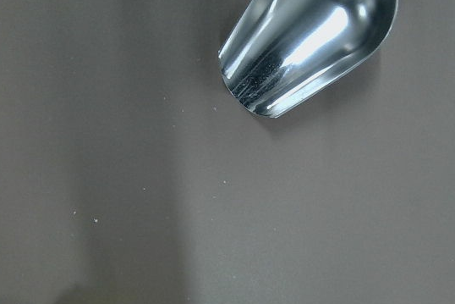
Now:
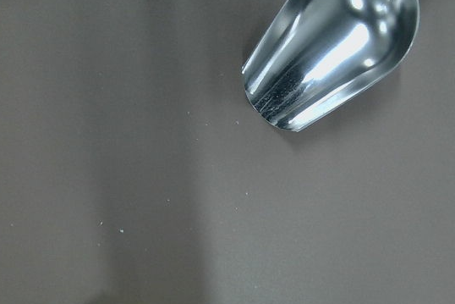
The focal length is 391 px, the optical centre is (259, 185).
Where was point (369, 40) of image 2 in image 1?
[348, 24]
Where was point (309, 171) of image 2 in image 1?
[288, 159]
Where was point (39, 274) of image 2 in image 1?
[10, 266]
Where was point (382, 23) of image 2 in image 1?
[362, 7]
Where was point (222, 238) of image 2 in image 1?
[200, 227]
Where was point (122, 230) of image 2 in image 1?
[96, 220]
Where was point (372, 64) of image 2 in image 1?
[351, 49]
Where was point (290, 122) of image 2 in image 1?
[268, 108]
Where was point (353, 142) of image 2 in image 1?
[332, 130]
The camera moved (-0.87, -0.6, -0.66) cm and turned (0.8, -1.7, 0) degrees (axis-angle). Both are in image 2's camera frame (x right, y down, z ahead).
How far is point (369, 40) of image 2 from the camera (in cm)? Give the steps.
Same point in image 1: (348, 24)
Lens distortion: small
Without the rotation = (348, 24) rotated by (-0.8, 1.7, 0) degrees = (360, 29)
Parallax in y = 29 - 40 = -11 px
Pixels from centre = 29 - 185 = -156 px
Depth = (focal length * move down - pixels from centre * move ahead) / parallax = (391 * (-0.6) - (-156) * (-0.66)) / (-11) = (-234.6 - 102.96) / (-11) = -337.56 / (-11) = 30.7 cm
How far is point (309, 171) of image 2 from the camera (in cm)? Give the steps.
Same point in image 1: (288, 159)
Lens distortion: small
Without the rotation = (288, 159) rotated by (-0.8, 1.7, 0) degrees = (300, 164)
Parallax in x = 300 - 309 = -9 px, too small to triangulate
Estimated depth: about 34.9 cm
